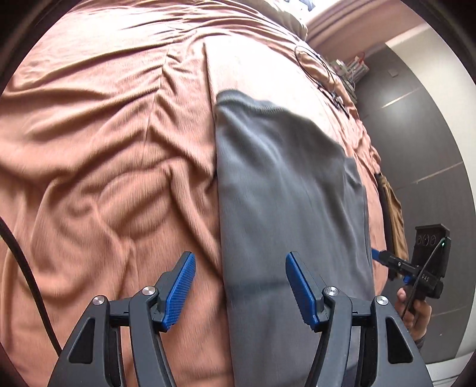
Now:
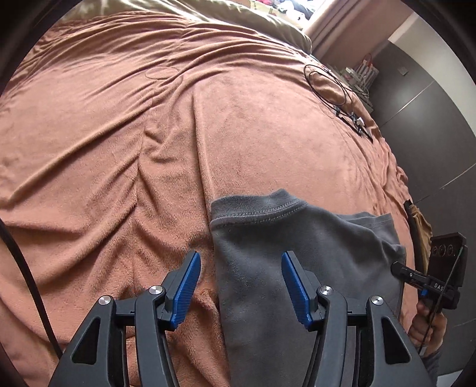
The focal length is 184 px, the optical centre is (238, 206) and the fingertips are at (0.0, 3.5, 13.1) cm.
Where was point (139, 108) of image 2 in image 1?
[162, 41]
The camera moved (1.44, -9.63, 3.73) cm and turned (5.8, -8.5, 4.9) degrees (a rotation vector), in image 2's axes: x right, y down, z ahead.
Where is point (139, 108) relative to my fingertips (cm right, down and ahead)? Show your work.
Same point in image 1: (162, 41)
Lens distortion: too large to triangulate
Depth ≈ 16.6 cm
Right of the camera ≈ -11.3 cm
Down from the camera ≈ -11.2 cm
From the fingertips = (right, down, depth) - fingertips = (-11.3, -11.2, 16.6) - (0.0, 3.5, 13.1) = (-11.3, -14.7, 3.5) cm
Between the fingers? no
